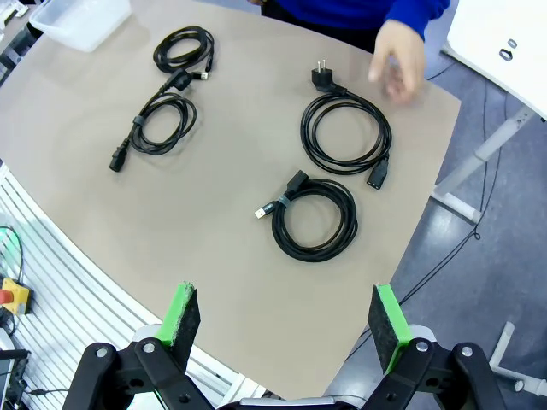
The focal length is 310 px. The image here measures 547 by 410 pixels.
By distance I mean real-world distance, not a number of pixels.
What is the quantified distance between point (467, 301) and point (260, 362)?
1.21 metres

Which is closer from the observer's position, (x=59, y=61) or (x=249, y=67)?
(x=249, y=67)

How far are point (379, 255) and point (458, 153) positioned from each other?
1.31m

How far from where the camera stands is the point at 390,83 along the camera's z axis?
1.578 feet

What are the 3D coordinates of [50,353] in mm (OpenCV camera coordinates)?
(-562, 353, 570)

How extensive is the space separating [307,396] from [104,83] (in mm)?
725

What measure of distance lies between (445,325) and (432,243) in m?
0.39

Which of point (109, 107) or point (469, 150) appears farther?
point (469, 150)

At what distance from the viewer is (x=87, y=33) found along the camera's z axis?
558 millimetres

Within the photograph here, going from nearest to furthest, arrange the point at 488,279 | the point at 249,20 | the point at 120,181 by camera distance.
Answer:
the point at 120,181, the point at 249,20, the point at 488,279

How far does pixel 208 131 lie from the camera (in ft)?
1.68

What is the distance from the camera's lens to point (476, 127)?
1420 mm

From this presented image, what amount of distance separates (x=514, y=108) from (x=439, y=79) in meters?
0.54

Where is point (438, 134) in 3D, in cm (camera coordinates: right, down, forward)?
(28.4, -13.6, 47.7)

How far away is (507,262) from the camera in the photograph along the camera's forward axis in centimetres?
120.7

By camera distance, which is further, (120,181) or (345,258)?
(120,181)

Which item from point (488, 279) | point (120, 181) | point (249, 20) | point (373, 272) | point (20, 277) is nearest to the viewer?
point (373, 272)

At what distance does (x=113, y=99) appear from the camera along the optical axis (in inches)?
22.04

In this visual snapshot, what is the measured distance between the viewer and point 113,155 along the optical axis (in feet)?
1.61

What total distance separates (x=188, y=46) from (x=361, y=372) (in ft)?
4.40

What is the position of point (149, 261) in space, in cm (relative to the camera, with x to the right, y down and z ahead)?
(-19.9, 7.9, 46.1)

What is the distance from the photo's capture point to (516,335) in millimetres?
1103

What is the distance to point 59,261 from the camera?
2.063 ft
